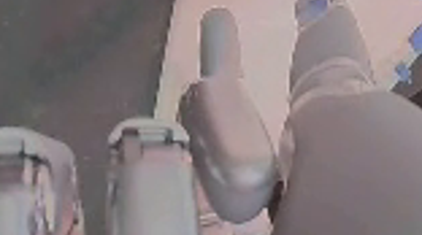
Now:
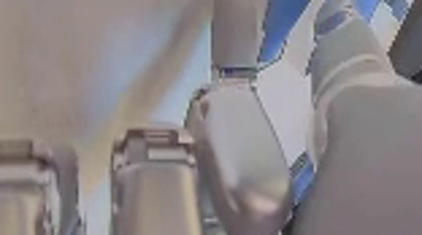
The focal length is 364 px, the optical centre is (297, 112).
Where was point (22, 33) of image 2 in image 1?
out of view
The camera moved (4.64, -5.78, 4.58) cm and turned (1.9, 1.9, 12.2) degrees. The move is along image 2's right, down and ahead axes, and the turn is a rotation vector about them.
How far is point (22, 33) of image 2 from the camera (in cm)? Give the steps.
Same point in image 1: out of view, so can't triangulate
Estimated depth ~ 7.4 cm
